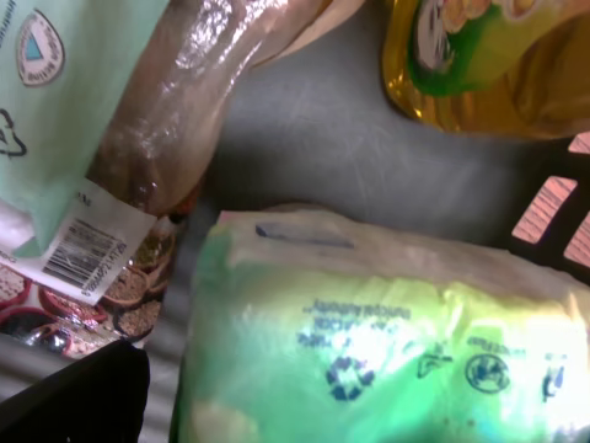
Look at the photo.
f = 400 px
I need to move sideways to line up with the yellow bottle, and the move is 4.4 cm right.
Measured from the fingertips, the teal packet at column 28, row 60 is 8.5 cm away.
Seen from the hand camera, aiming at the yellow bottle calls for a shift up.
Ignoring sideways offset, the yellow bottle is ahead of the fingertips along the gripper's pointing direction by 1.7 cm.
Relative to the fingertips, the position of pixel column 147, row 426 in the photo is lower.
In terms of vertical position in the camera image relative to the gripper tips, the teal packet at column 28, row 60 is further up.
